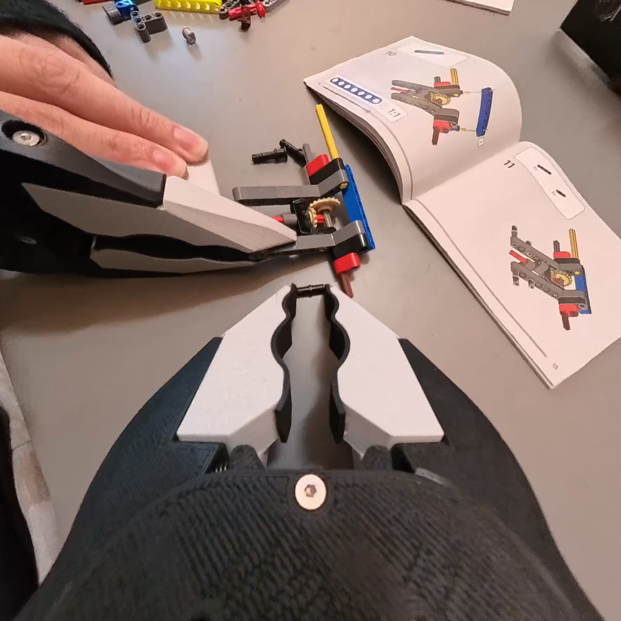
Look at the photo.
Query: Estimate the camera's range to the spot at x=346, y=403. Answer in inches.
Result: The range from the camera to the spot at x=346, y=403 is 2.8 inches.
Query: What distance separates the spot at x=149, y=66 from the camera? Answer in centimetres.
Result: Looking through the camera, the spot at x=149, y=66 is about 20.4 centimetres away.
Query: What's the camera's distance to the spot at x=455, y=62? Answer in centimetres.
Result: Relative to the camera, the spot at x=455, y=62 sits at a depth of 18.3 centimetres.
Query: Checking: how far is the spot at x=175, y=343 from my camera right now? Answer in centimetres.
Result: The spot at x=175, y=343 is at a depth of 14.7 centimetres.
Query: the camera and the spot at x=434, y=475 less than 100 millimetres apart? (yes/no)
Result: yes
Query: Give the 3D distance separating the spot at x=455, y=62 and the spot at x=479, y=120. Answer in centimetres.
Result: Taking depth into account, the spot at x=455, y=62 and the spot at x=479, y=120 are 5.3 centimetres apart.
